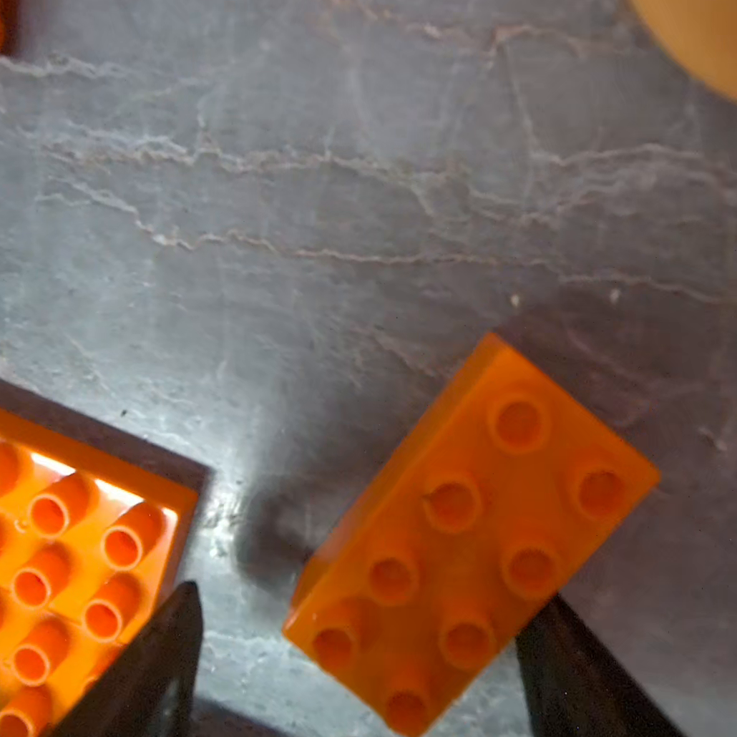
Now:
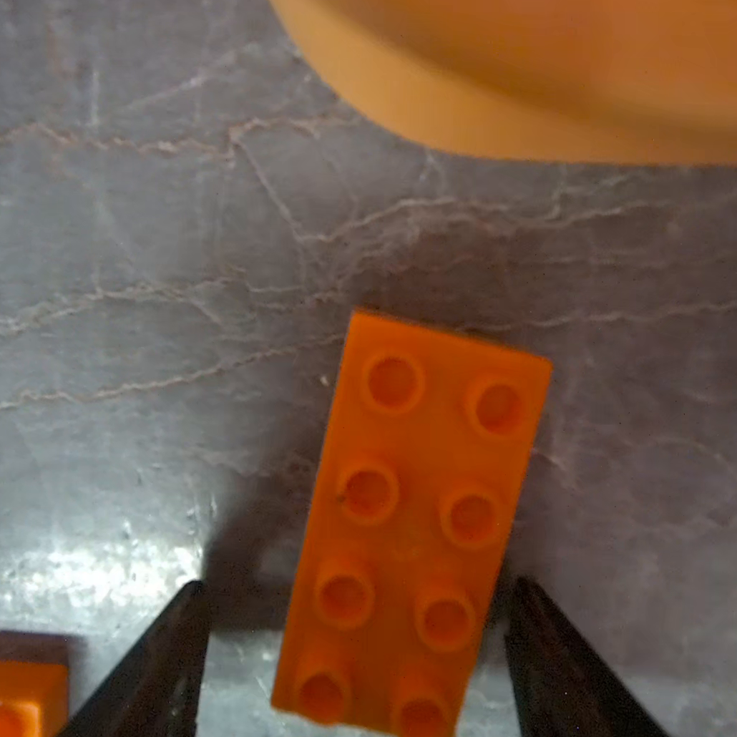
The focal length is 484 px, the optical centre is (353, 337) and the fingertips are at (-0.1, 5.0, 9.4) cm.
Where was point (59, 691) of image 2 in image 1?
[190, 510]
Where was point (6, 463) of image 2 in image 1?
[197, 291]
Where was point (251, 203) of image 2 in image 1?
[497, 107]
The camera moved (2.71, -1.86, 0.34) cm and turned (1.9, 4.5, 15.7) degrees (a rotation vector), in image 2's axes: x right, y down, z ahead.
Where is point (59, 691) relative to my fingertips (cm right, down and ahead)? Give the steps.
Same point in image 1: (190, 510)
Lens distortion: small
Without the rotation = (190, 510) rotated by (-1.9, -4.5, -15.7) degrees = (202, 578)
Disparity in x = 202 − 59 = 143 px
Pixels from centre = 202 − 353 = -151 px
Depth = (focal length × move right − pixels from centre × move ahead) / disparity = (484 × 2.71 − (-151) × 0.34) / 143 = (1311.64 − (-51.34)) / 143 = 1362.98 / 143 = 9.5 cm
Right of the camera ≈ -5.8 cm
Down from the camera ≈ 6.5 cm
Offset = (right, down, depth) − fingertips = (-5.8, 6.5, 9.5) − (-0.1, 5.0, 9.4) = (-5.7, 1.5, 0.1) cm
Is that point where the fingertips would close? no
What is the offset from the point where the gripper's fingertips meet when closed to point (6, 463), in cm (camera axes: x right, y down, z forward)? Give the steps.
Same point in image 1: (197, 291)
Lens distortion: small
Without the rotation = (197, 291) rotated by (-1.9, -4.5, -15.7) degrees = (150, 356)
Disparity in x = 150 − 6 = 144 px
Pixels from centre = 150 − 353 = -203 px
Depth = (focal length × move right − pixels from centre × move ahead) / disparity = (484 × 2.71 − (-203) × 0.34) / 144 = (1311.64 − (-69.02)) / 144 = 1380.66 / 144 = 9.6 cm
Right of the camera ≈ -6.9 cm
Down from the camera ≈ 2.3 cm
Offset = (right, down, depth) − fingertips = (-6.9, 2.3, 9.6) − (-0.1, 5.0, 9.4) = (-6.8, -2.7, 0.2) cm
Is that point where the fingertips would close? no
